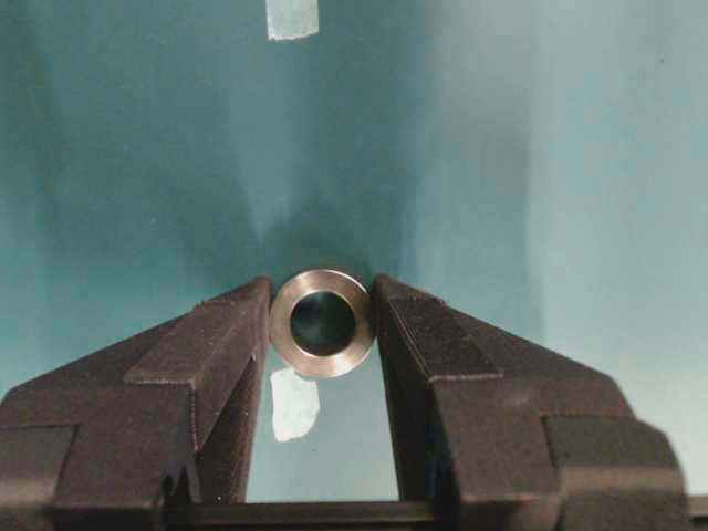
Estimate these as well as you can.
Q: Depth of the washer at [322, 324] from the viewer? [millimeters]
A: 167 millimeters
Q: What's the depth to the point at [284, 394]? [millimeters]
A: 155 millimeters
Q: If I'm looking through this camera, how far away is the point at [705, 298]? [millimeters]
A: 153 millimeters
